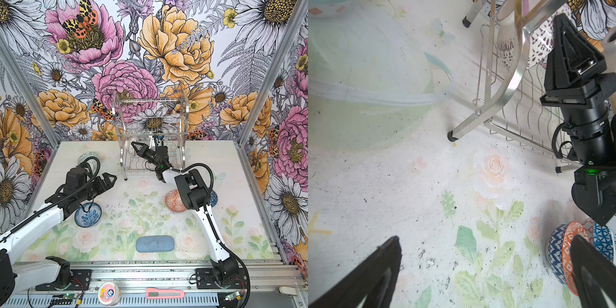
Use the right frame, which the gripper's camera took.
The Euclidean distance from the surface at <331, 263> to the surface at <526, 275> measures 11.4 in.
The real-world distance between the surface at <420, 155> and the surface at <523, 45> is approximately 6.9 in.
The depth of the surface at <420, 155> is 9.7 in.
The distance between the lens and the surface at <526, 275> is 12.0 in.
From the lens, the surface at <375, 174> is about 8.5 in away.
